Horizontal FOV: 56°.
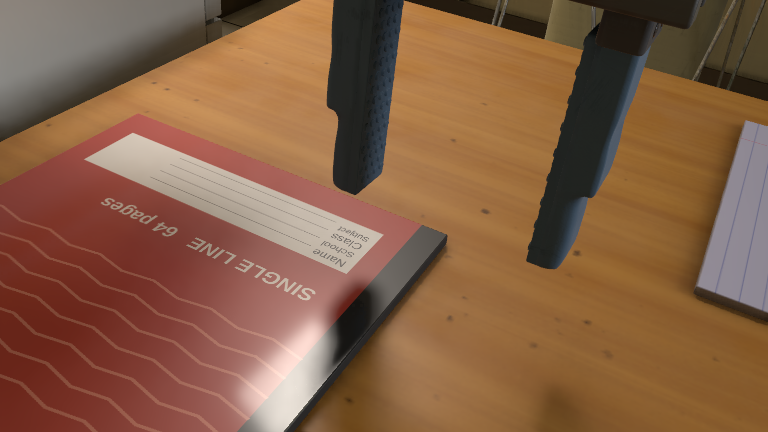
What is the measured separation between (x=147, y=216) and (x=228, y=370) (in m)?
0.088

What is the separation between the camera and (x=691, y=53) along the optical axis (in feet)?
3.931

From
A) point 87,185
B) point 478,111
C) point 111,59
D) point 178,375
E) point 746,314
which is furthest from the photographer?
point 111,59

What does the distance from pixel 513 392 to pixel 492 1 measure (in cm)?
237.3

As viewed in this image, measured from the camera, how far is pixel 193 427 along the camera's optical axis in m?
0.208

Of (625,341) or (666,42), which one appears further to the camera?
(666,42)

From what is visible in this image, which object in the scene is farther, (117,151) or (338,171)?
(117,151)

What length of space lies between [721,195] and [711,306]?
8.7cm

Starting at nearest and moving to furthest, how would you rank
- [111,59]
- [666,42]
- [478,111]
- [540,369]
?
[540,369] → [478,111] → [111,59] → [666,42]

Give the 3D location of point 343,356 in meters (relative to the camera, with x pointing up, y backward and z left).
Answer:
(-0.045, -0.235, 0.013)

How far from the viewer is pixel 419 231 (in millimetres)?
292

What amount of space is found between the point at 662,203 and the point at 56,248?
0.258 meters

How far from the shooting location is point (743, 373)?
25.1cm

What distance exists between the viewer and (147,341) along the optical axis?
23.2 cm

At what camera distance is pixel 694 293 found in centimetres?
28.3

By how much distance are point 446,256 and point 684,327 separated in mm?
92

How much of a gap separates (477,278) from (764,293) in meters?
0.111

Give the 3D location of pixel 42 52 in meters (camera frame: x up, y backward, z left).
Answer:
(0.091, -0.402, 0.189)

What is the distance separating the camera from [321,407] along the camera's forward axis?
22.4 centimetres

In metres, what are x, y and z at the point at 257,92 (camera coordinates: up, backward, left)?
(0.066, -0.387, 0.068)

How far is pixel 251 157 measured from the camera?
1.099 feet

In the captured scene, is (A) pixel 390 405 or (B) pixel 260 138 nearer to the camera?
(A) pixel 390 405

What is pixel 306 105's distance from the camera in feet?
1.248
